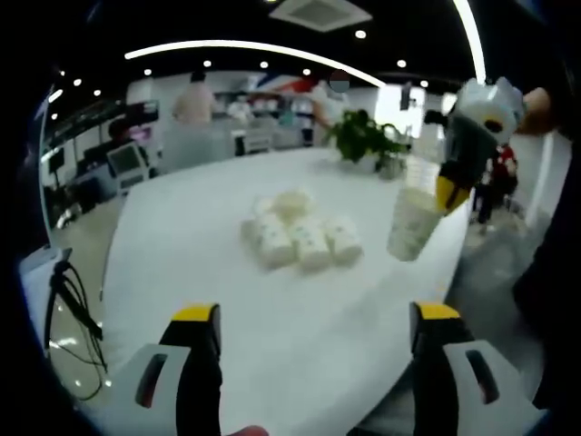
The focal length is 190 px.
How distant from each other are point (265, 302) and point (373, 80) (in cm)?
602.3

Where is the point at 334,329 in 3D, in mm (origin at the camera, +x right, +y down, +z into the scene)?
(36, 147, 237)

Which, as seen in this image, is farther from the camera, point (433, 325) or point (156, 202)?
point (156, 202)

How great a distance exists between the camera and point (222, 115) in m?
3.916

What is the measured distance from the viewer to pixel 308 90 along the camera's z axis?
4715 millimetres

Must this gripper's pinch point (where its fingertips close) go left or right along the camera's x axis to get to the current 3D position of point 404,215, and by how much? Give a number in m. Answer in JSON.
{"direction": "right", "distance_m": 0.112}

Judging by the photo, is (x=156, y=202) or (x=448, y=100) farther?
(x=448, y=100)

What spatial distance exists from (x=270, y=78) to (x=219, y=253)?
5478 millimetres

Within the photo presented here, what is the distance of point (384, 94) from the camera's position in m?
4.400

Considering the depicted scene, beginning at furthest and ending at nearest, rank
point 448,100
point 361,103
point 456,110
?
point 361,103, point 448,100, point 456,110

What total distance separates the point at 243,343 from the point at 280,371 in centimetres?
6.0

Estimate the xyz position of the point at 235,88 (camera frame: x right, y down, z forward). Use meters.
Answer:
(-1.834, -3.368, 3.751)

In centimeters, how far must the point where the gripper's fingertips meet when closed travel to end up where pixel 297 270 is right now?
21.5

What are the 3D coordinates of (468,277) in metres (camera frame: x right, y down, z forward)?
(0.360, 0.123, 0.309)

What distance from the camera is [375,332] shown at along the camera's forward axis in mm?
229

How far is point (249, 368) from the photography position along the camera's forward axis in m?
0.177

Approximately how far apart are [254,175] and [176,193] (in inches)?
13.26

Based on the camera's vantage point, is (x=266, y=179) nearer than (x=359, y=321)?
No

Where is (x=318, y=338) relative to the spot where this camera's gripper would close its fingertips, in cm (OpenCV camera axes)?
(1.5, 10.3, 10.0)

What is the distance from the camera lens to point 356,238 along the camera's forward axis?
340 millimetres

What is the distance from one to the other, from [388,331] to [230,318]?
227mm

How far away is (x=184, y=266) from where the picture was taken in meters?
0.311

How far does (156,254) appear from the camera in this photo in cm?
32.2

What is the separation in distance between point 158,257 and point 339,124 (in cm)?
88.6

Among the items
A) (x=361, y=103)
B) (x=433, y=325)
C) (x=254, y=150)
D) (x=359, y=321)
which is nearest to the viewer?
(x=433, y=325)

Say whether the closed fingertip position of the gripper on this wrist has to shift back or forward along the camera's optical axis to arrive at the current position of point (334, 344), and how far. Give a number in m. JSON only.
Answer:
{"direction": "forward", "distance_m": 0.092}

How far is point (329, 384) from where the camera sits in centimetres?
16.6
